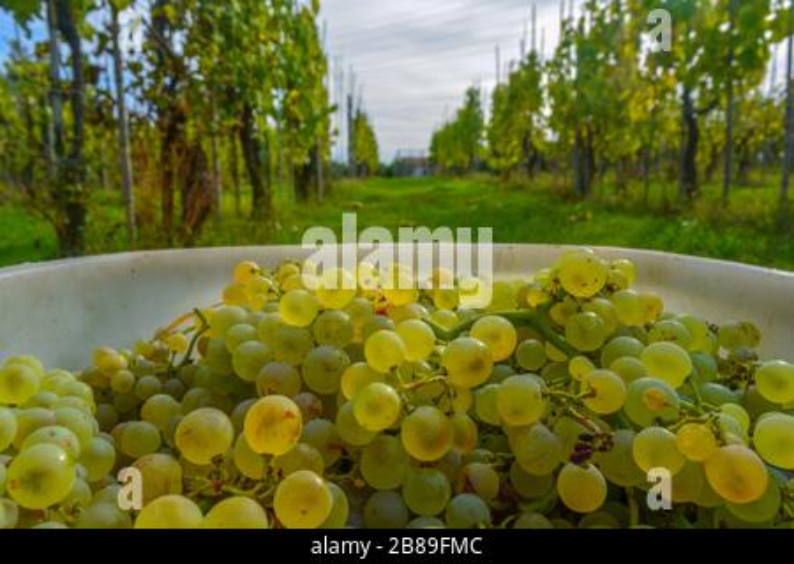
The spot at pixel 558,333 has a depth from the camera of 27.7 cm.
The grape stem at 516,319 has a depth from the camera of 27.9 cm.
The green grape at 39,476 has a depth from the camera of 21.7 cm.
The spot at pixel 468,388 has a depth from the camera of 25.6 cm.
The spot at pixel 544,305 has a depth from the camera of 28.1 cm.
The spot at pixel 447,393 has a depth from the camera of 25.3 cm.
